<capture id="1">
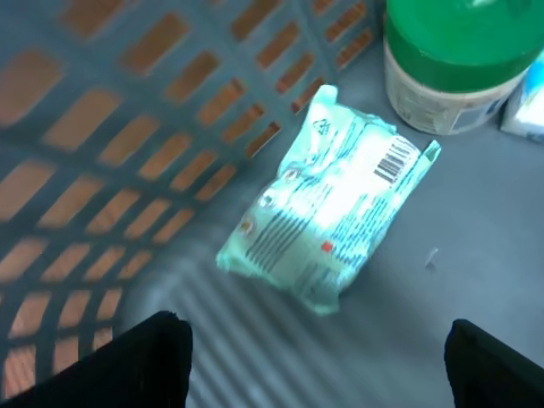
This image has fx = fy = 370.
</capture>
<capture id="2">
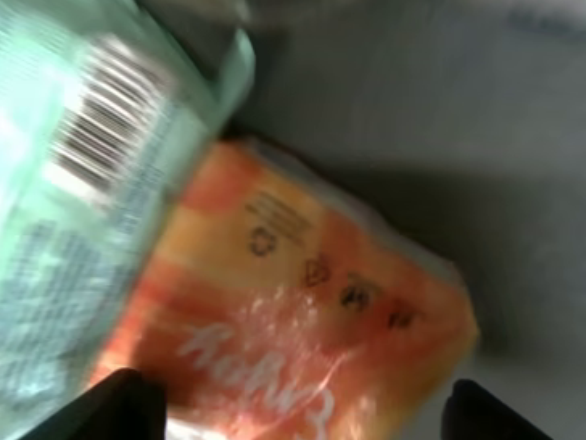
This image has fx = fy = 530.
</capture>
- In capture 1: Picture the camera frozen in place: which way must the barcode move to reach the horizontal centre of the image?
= left
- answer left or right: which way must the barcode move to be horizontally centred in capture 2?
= right
